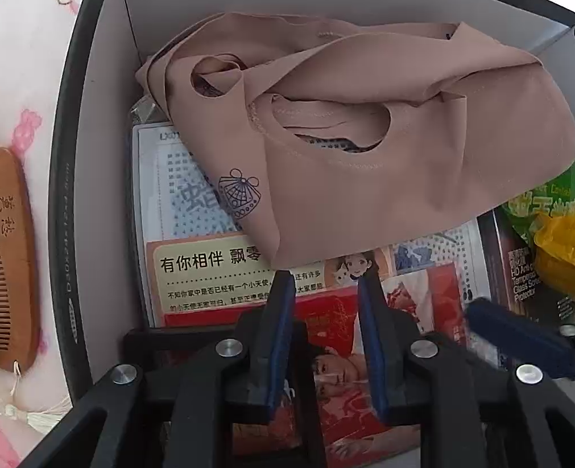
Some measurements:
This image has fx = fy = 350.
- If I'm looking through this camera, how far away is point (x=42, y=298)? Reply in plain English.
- Seen from the camera, point (x=42, y=298) lies at a depth of 6.3 inches.
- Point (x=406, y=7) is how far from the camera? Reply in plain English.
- The depth of point (x=406, y=7) is 7.1 inches.
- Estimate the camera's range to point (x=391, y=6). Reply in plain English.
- Point (x=391, y=6) has a depth from the camera of 7.1 inches.
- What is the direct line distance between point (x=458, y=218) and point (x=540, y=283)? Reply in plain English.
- A string stretched from point (x=458, y=218) to point (x=540, y=283) would measure 3.6 inches.
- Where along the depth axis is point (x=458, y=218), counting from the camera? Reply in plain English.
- Along the camera's viewing axis, point (x=458, y=218) is 7.2 inches out.
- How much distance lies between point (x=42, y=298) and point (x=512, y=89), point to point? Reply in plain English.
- The distance separating point (x=42, y=298) and point (x=512, y=89) is roughly 12.0 inches.
